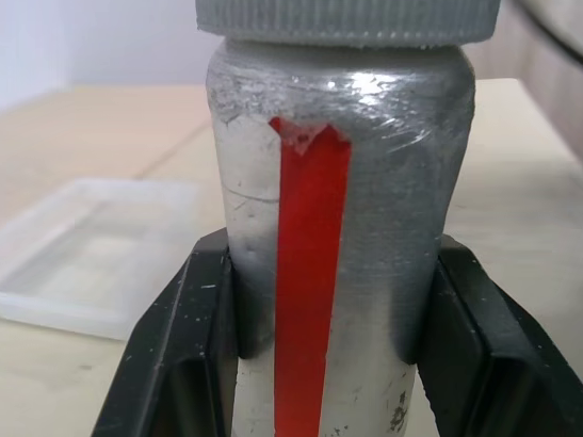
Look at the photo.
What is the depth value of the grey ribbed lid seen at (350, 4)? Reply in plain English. Somewhere near 0.054 m.
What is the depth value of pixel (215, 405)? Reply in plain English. It's 0.065 m away.
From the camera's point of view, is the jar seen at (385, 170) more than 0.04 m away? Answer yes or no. yes
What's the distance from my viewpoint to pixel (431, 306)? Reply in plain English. About 0.078 m from the camera.
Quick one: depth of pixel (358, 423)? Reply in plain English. Roughly 0.086 m.
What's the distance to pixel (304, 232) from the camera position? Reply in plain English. I'd say 0.063 m.
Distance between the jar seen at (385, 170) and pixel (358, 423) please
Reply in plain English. It comes to 0.056 m.
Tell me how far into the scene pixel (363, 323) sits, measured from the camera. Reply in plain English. 0.072 m.
